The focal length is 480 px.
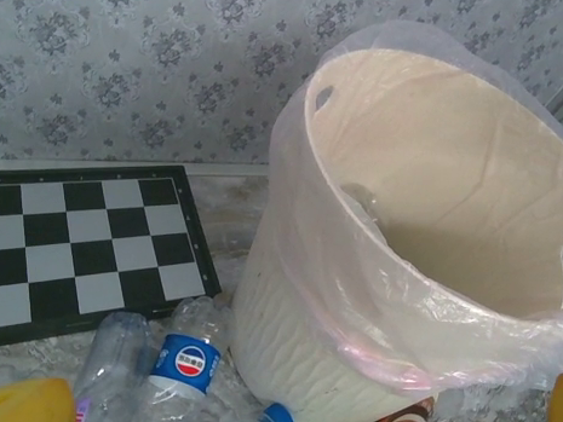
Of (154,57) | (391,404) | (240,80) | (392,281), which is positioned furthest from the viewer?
(240,80)

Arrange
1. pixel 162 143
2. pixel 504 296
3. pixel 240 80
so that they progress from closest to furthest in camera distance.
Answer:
pixel 504 296, pixel 240 80, pixel 162 143

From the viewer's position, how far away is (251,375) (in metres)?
0.466

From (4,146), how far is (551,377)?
602mm

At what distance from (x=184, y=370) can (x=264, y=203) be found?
0.286 meters

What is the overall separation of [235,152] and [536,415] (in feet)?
1.752

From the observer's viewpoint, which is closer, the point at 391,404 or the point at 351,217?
the point at 351,217

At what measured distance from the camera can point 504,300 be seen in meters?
0.429

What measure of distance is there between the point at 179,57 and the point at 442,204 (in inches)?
13.20

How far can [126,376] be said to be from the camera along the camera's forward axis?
0.420 meters

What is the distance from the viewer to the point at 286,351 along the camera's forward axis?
386mm

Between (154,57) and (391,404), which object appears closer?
(391,404)

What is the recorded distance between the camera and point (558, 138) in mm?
404

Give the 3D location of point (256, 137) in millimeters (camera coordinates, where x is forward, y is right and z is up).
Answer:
(682, -36, 104)

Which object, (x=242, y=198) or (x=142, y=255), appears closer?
(x=142, y=255)

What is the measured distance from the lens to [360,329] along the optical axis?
0.956 feet

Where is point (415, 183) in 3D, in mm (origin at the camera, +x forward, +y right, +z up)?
(509, 145, 30)

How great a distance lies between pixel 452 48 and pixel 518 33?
1.044 feet

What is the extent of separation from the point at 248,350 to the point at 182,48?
334 mm

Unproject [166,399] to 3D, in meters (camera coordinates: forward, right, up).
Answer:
(0.415, -0.101, -0.165)

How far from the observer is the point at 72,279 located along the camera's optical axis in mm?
461

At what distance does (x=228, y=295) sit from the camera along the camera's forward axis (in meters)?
0.514

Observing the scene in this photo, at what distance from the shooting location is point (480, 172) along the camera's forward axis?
46.5 centimetres
